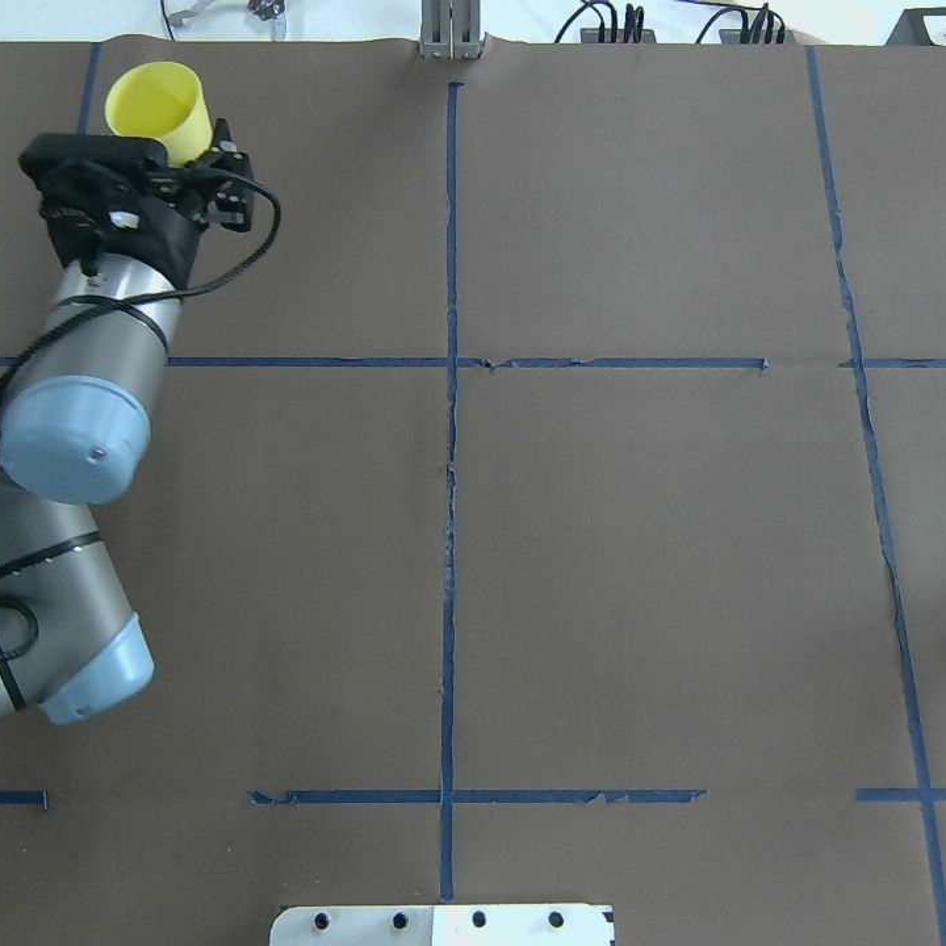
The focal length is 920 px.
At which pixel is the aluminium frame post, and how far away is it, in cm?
(450, 29), 99.2 cm
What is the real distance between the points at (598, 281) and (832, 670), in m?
0.430
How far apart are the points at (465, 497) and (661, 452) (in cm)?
18.9
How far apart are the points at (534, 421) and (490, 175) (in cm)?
28.7
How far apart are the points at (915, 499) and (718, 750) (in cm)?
30.2
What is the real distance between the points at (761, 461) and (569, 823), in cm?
37.1
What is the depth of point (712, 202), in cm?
96.9
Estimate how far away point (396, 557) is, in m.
0.828
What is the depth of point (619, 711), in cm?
78.3
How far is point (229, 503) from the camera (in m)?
0.846
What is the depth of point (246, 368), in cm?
89.4
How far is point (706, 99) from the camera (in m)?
1.018
